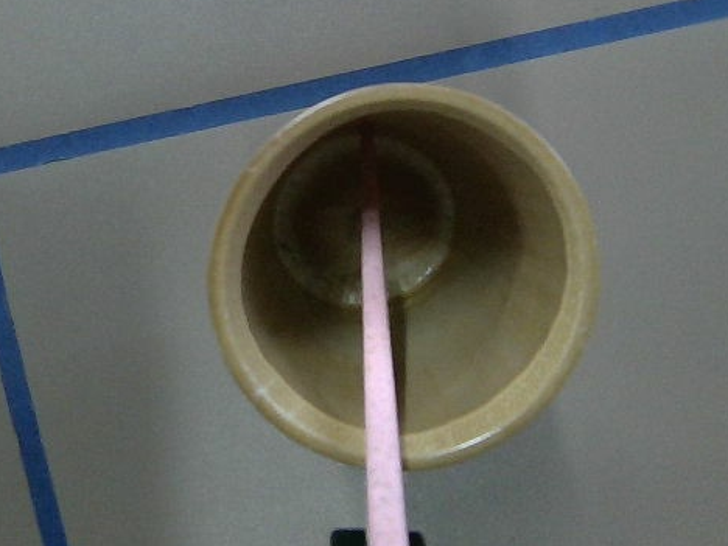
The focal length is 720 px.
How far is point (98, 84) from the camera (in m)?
0.279
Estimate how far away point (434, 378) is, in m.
0.185
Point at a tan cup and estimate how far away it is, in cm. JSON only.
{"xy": [506, 184], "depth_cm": 19.0}
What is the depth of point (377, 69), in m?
0.278
